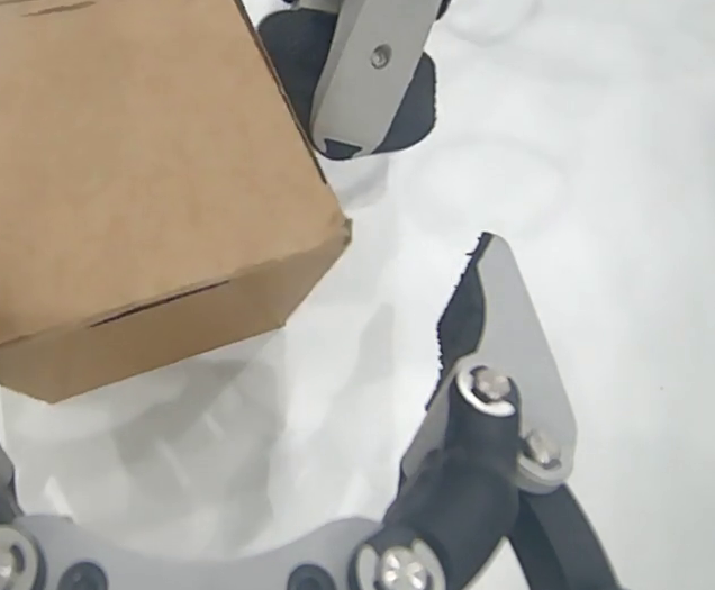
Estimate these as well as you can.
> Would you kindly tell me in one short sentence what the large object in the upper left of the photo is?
It is a brown cardboard box.
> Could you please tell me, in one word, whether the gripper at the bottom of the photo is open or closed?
Open
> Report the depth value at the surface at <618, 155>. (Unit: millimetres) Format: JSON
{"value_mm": 261}
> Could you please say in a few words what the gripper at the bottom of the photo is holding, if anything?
Nothing; it is empty.
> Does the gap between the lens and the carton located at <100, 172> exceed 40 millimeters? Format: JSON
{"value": true}
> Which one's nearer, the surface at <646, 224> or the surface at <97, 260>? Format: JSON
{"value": "surface at <97, 260>"}
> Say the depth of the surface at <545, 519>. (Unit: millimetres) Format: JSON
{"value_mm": 92}
